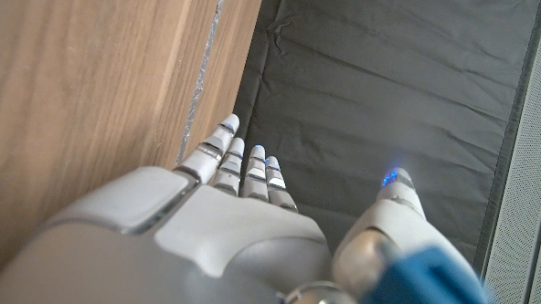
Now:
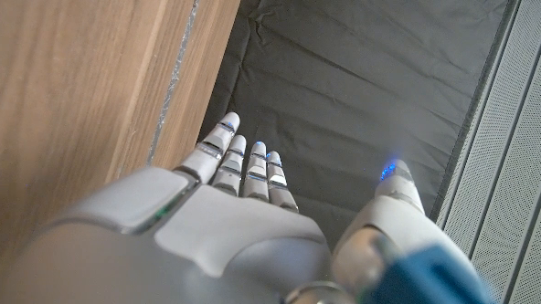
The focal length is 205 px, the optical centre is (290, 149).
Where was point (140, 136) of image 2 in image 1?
[165, 149]
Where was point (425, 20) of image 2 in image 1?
[452, 12]
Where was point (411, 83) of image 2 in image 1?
[444, 79]
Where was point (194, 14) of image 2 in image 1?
[216, 21]
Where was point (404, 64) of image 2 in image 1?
[433, 60]
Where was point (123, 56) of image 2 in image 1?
[147, 56]
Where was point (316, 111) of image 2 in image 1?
[342, 118]
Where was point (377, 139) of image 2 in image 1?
[412, 142]
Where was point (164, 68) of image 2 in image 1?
[189, 76]
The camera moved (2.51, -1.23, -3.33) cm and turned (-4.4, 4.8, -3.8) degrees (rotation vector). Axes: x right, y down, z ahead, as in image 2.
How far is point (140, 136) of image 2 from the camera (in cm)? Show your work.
In image 1: (165, 149)
Lens distortion: small
Without the rotation = (165, 149) rotated by (4.4, -4.8, 3.8) degrees = (140, 123)
Disparity in y = 123 - 136 = -13 px
Pixels from centre = 123 - 149 = -26 px
Depth = (focal length · move down - pixels from centre · move ahead) / disparity = (205 · (-1.23) - (-26) · (-3.33)) / (-13) = (-252.15 - 86.58) / (-13) = -338.73 / (-13) = 26.1 cm
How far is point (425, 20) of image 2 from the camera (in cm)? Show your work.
In image 1: (452, 12)
Lens distortion: small, but non-square pixels can throw off triangulation
Estimated depth ≈ 64.3 cm
